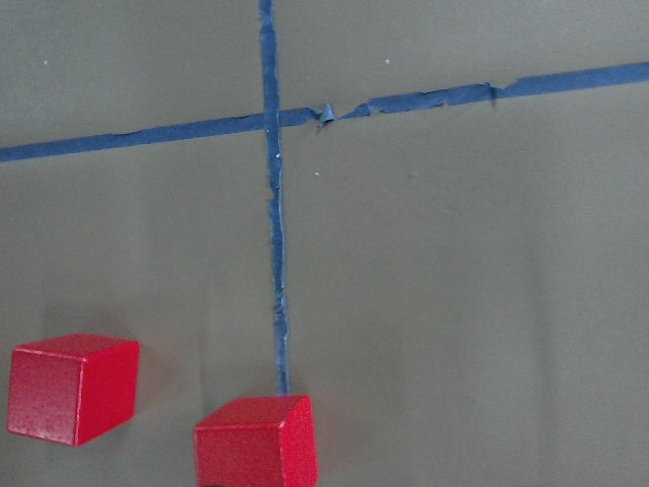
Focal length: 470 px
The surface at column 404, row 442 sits 10.3 in from the camera.
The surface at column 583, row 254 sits 9.6 in from the camera.
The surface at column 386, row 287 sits 10.5 in from the camera.
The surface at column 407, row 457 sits 10.3 in from the camera.
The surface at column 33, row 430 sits 10.0 in from the camera.
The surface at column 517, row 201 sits 10.0 in from the camera.
